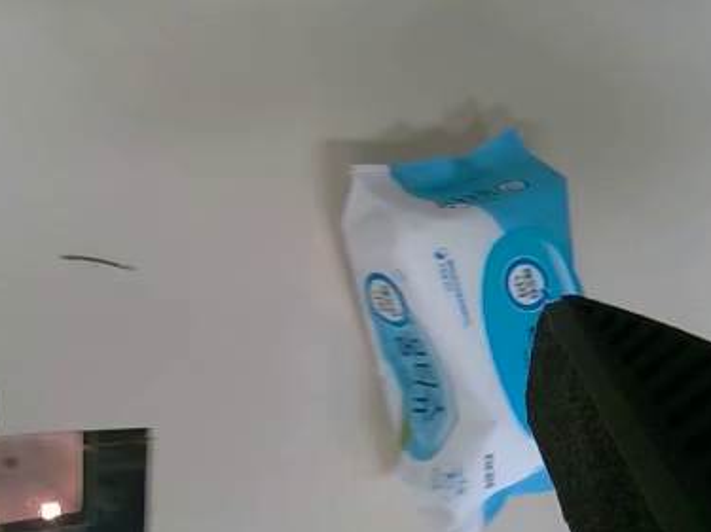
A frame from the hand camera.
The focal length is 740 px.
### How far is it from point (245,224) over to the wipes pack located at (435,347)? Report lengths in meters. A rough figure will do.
0.08 m

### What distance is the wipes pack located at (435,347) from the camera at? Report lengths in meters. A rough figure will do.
0.25 m

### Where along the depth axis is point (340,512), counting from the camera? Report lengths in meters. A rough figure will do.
0.29 m

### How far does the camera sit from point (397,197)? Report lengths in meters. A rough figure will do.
0.26 m

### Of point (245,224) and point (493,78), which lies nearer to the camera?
point (245,224)

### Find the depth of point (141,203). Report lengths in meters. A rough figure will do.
0.24 m

